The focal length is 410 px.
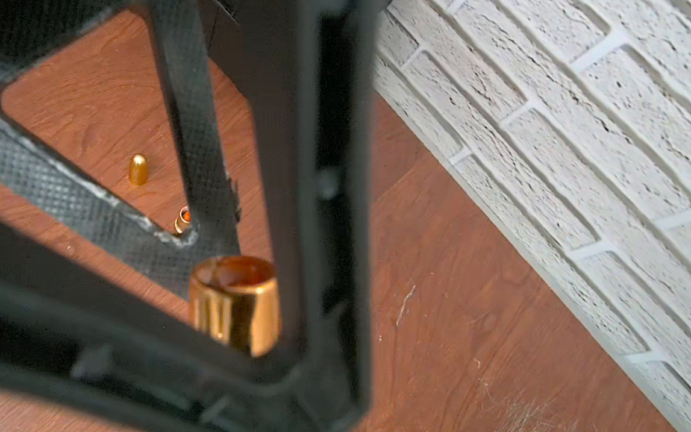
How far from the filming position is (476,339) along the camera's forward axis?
504mm

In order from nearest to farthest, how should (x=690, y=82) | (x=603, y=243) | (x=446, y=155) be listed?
1. (x=690, y=82)
2. (x=603, y=243)
3. (x=446, y=155)

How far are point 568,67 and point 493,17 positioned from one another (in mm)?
90

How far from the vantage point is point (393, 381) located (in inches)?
17.26

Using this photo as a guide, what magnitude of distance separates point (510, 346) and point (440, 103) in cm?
28.8

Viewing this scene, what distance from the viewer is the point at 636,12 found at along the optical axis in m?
0.427

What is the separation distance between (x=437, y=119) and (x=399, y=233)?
0.579ft

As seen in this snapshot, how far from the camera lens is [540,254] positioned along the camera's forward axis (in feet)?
2.002

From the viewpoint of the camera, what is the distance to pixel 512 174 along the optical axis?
57.5 centimetres

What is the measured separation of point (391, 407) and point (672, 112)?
0.364 m

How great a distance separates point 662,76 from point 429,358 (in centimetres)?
32.4

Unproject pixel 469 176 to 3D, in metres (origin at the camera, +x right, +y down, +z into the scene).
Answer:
(0.159, -0.052, 0.610)

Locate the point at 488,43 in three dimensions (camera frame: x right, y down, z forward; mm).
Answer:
(155, -185, 509)

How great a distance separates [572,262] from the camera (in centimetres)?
59.2

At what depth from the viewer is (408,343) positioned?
18.21 inches

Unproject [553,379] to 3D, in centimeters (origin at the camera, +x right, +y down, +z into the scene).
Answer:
(22.1, 16.8, 53.1)

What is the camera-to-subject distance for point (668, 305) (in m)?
0.554

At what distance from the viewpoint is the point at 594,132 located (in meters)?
0.498

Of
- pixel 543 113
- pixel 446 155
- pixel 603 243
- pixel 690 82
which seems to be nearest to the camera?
pixel 690 82

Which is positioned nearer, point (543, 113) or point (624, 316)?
point (543, 113)

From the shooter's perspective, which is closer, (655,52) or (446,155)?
(655,52)

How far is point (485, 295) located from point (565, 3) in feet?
0.967
